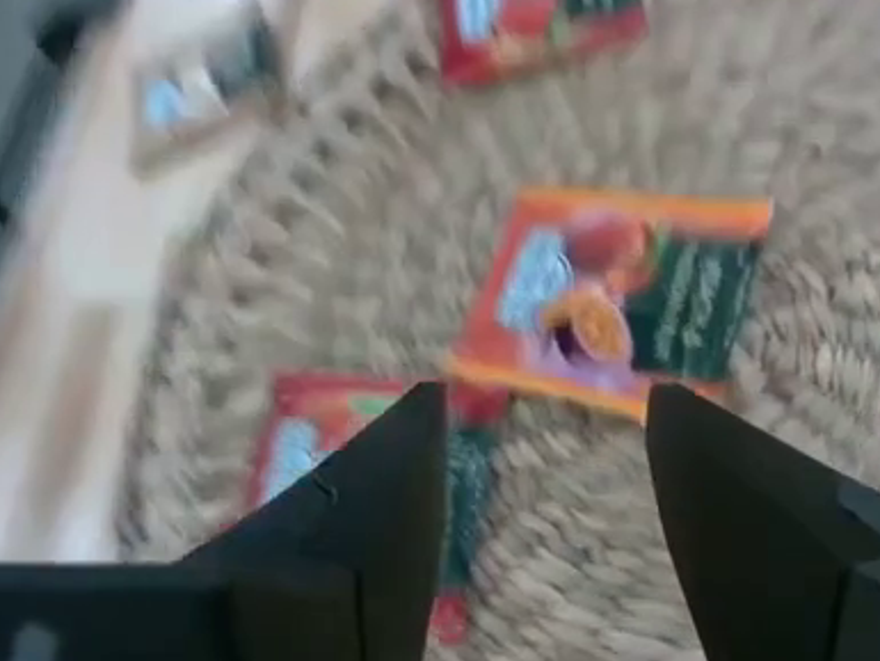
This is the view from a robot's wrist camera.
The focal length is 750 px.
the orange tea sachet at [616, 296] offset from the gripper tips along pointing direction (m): 0.09
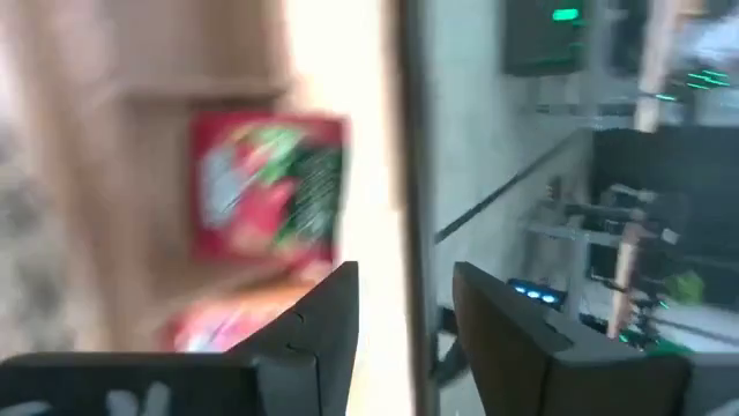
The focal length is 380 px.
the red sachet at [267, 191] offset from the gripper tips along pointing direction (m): 0.04
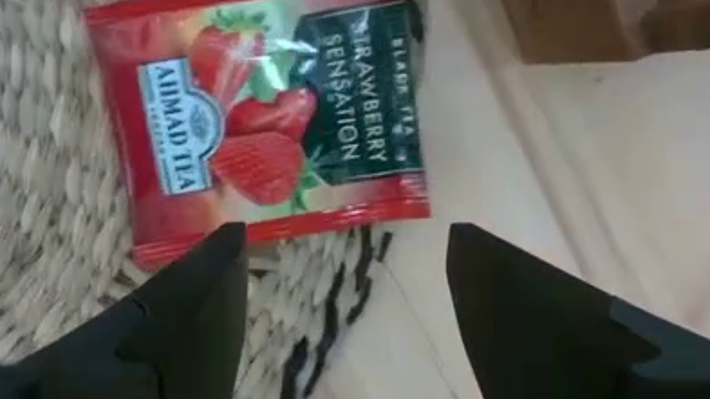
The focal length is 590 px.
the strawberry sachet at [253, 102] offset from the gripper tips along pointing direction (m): 0.04
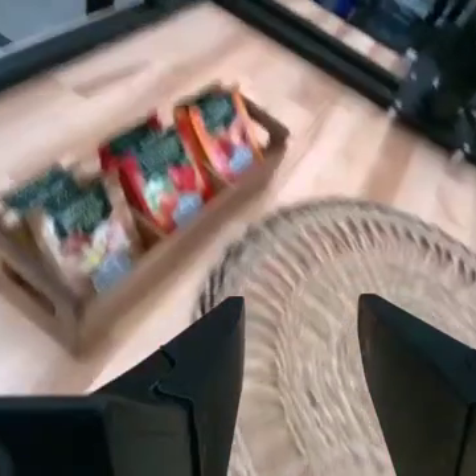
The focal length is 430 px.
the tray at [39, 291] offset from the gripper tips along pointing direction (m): 0.12
